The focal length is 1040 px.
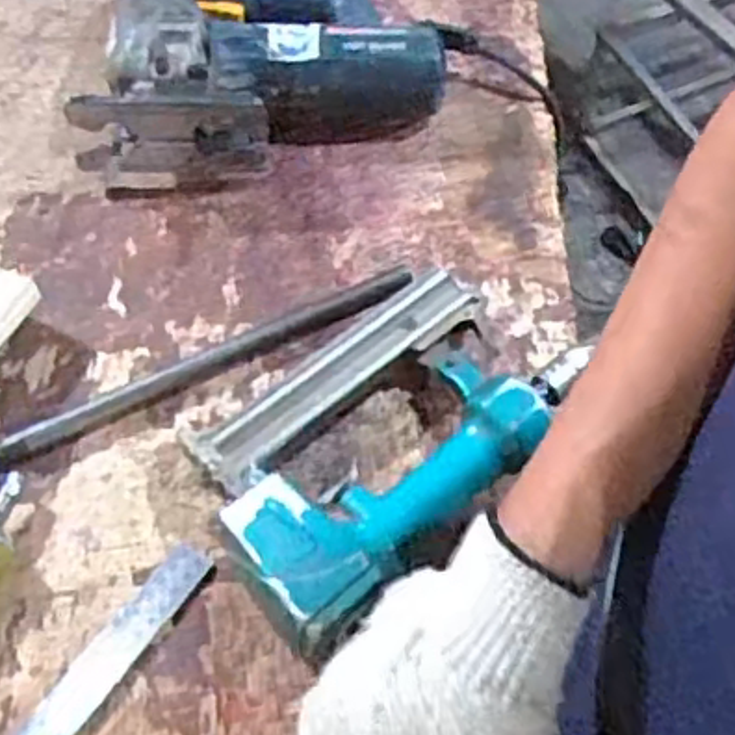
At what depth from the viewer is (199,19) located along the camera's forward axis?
29.16 inches

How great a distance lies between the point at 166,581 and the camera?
0.622 meters

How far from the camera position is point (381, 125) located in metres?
0.783

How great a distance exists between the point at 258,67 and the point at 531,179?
8.46 inches

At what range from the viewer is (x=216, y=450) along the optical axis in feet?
2.035

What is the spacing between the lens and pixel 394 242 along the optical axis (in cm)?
73.5

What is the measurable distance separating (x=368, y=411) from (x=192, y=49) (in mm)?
287

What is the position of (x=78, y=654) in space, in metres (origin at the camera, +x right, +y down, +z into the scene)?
(-0.156, 0.154, 0.603)

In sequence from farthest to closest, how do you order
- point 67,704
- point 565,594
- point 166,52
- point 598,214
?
point 598,214, point 166,52, point 67,704, point 565,594

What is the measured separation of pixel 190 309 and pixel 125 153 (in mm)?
123

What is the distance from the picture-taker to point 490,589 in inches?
14.96

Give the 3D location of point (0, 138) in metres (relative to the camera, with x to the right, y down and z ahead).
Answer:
(-0.272, -0.171, 0.785)

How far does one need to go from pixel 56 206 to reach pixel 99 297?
0.289 feet

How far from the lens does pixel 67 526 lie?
0.637 m

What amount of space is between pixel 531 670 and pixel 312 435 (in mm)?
317

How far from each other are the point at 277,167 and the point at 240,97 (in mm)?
65

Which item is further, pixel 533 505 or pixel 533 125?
pixel 533 125

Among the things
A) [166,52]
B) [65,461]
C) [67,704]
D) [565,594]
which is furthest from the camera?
[166,52]

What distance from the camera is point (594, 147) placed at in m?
1.676

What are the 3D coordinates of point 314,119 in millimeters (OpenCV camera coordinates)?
(-40, -185, 766)

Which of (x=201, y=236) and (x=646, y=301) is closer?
(x=646, y=301)

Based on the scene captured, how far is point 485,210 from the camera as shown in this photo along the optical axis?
2.453ft

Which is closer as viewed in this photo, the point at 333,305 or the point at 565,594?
the point at 565,594
